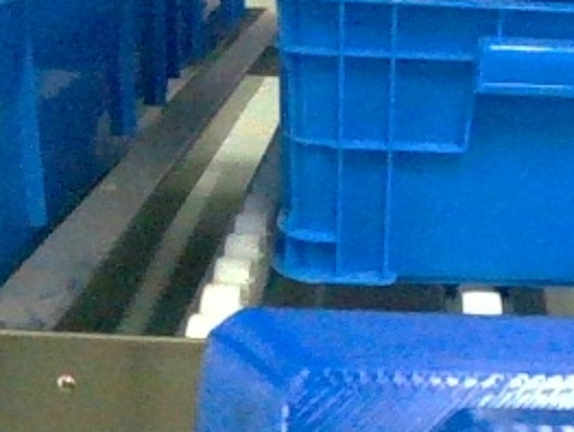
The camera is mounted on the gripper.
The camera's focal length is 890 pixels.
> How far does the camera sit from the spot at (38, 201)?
About 22.0 in.
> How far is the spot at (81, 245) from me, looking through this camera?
About 20.4 in.
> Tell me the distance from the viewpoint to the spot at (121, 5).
About 27.7 in.
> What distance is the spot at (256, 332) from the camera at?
About 3.2 in.
